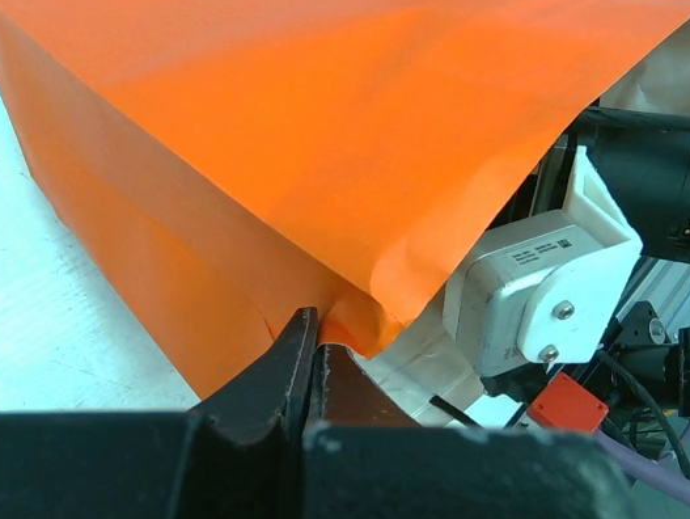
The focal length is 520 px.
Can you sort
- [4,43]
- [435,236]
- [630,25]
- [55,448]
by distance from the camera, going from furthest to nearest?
[4,43] > [630,25] > [435,236] > [55,448]

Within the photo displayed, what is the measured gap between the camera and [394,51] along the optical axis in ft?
0.53

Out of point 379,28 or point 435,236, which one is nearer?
point 435,236

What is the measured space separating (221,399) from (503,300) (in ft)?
0.26

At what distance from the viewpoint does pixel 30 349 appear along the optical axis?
286 mm

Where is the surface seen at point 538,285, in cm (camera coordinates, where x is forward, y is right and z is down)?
(13.6, 5.1, 0.7)

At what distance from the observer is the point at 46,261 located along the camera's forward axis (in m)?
0.30

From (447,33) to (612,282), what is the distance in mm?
91

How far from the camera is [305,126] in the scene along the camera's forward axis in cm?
14.3

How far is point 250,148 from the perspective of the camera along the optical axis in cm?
14.0

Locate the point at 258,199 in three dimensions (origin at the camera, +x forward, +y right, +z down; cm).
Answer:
(12.8, -2.2, -1.5)

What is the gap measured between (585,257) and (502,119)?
0.04m

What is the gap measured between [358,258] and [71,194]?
0.567ft

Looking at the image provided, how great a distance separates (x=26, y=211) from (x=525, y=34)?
0.932 feet

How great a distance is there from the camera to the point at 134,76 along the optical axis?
0.16 metres

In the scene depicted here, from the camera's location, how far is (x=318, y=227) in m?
0.12

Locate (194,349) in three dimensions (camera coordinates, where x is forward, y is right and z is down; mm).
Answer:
(199, -59, 35)

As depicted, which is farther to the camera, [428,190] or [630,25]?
[630,25]

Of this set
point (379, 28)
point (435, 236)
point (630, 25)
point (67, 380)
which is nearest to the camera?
point (435, 236)

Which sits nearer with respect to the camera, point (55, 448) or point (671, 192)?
point (55, 448)

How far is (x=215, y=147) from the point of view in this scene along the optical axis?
14.1 cm

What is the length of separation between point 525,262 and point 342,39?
0.09 metres

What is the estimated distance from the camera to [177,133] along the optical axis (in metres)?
0.15
